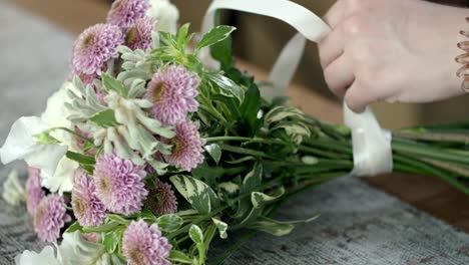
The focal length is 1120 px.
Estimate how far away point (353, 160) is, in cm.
96.0
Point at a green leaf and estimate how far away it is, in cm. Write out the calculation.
Location: (249, 189)
Edge pixels: (240, 218), (259, 163)
Size in the image = √((259 − 240)² + (218 − 163)²) = 58 px
True size ≈ 4.5 cm
Distance from the camera = focal length × true size / size in the image = 1120 × 4.5 / 58 = 86.9 cm
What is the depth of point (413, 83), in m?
0.87
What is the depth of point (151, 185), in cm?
80.9
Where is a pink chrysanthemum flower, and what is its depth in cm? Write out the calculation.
Location: (119, 184)
Edge pixels: (102, 155), (135, 212)
Size in the image = √((135 − 102)² + (212 − 155)²) = 66 px
True size ≈ 4.5 cm
Distance from the camera = focal length × true size / size in the image = 1120 × 4.5 / 66 = 76.4 cm
